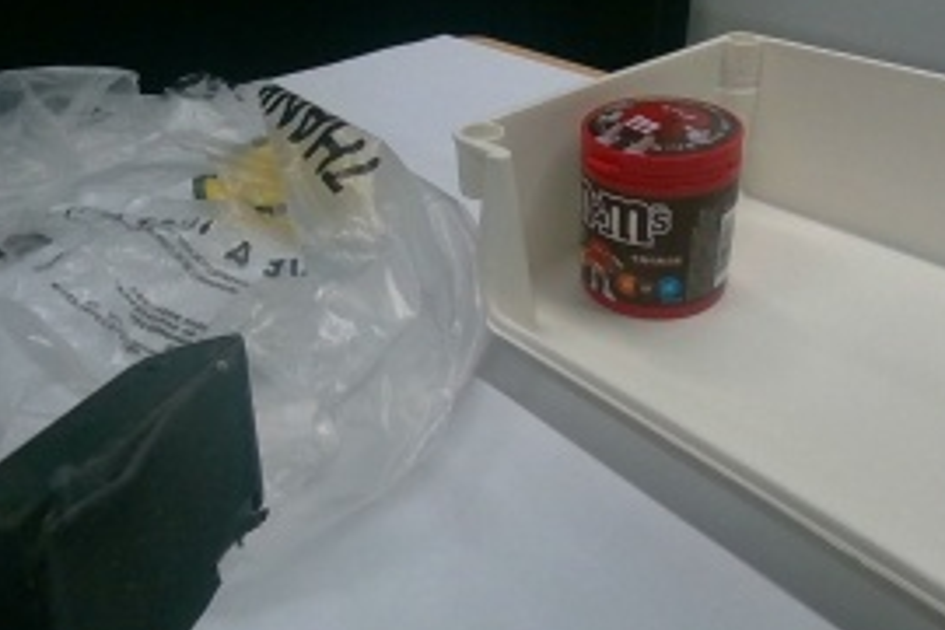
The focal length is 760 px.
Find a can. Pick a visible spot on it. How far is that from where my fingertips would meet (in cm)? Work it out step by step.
Where the fingertips would meet: pixel (615, 362), depth: about 11.2 cm
Can: pixel (663, 208), depth: about 28.8 cm
Ahead = object depth - fingertip depth = 28.8 - 11.2 = 17.6 cm
Right of the fingertips: about 3.2 cm
Down from the fingertips: about -4.8 cm
Distance = sqrt(ahead^2 + right^2 + down^2) = sqrt(17.6^2 + 3.2^2 + (-4.8)^2) = 18.5 cm
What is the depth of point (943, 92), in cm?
33.1
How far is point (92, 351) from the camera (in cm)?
30.3
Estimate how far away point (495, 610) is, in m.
0.21
